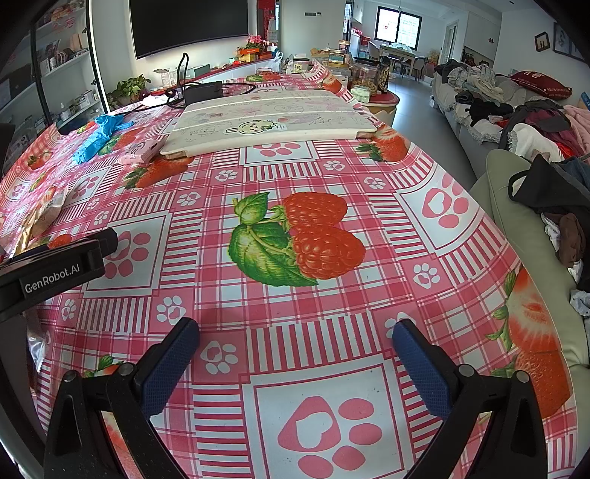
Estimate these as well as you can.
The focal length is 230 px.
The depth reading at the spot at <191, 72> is 1750mm.
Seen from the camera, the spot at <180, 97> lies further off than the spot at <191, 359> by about 268mm.
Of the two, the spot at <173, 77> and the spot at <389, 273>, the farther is the spot at <173, 77>.
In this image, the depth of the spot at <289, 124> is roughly 238mm.
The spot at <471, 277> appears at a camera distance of 114mm.
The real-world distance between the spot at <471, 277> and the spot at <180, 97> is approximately 527mm.
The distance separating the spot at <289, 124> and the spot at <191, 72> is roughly 2441mm.
